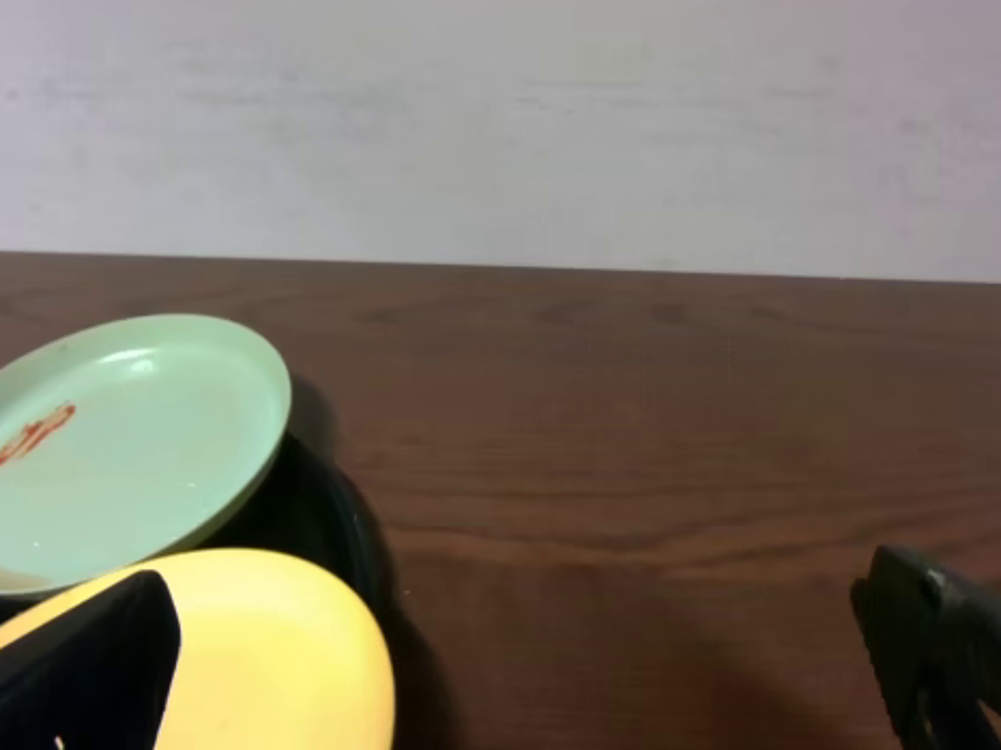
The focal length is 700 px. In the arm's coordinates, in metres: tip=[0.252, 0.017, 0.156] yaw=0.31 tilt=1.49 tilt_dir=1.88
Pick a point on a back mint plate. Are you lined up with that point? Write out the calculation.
Back mint plate: pixel (97, 450)
Going straight down, the gripper lands: below the picture
Gap right in the picture: about -0.206 m
Gap up in the picture: about 0.221 m
Picture right, in the arm's axes = (cos(yaw), sin(yaw)) = (cos(0.31), sin(0.31)) = (0.952, 0.305)
Picture up, in the arm's axes = (-sin(yaw), cos(yaw)) = (-0.305, 0.952)
Move = gap right * picture right + gap up * picture up = -0.206 * (0.952, 0.305) + 0.221 * (-0.305, 0.952) = (-0.264, 0.148) m
Goal = tip + move = (0.252, 0.017) + (-0.264, 0.148) = (-0.012, 0.165) m
Length of the move = sqrt((-0.264)^2 + 0.148^2) = 0.303 m
Lined up (within 0.02 m)? 0.303 >= 0.02, so no
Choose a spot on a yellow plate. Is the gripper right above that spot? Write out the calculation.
Yellow plate: pixel (282, 635)
Going straight down, the gripper lands: below the picture
Gap right in the picture: about -0.077 m
Gap up in the picture: about 0.106 m
Picture right, in the arm's axes = (cos(yaw), sin(yaw)) = (cos(0.31), sin(0.31)) = (0.952, 0.305)
Picture up, in the arm's axes = (-sin(yaw), cos(yaw)) = (-0.305, 0.952)
Move = gap right * picture right + gap up * picture up = -0.077 * (0.952, 0.305) + 0.106 * (-0.305, 0.952) = (-0.106, 0.077) m
Goal = tip + move = (0.252, 0.017) + (-0.106, 0.077) = (0.146, 0.094) m
Length of the move = sqrt((-0.106)^2 + 0.077^2) = 0.131 m
Lined up (within 0.02 m)? 0.131 >= 0.02, so no
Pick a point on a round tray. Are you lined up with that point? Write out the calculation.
Round tray: pixel (344, 523)
Going straight down, the gripper lands: below the picture
Gap right in the picture: about -0.069 m
Gap up in the picture: about 0.172 m
Picture right, in the arm's axes = (cos(yaw), sin(yaw)) = (cos(0.31), sin(0.31)) = (0.952, 0.305)
Picture up, in the arm's axes = (-sin(yaw), cos(yaw)) = (-0.305, 0.952)
Move = gap right * picture right + gap up * picture up = -0.069 * (0.952, 0.305) + 0.172 * (-0.305, 0.952) = (-0.118, 0.143) m
Goal = tip + move = (0.252, 0.017) + (-0.118, 0.143) = (0.134, 0.160) m
Length of the move = sqrt((-0.118)^2 + 0.143^2) = 0.185 m
Lined up (within 0.02 m)? 0.185 >= 0.02, so no
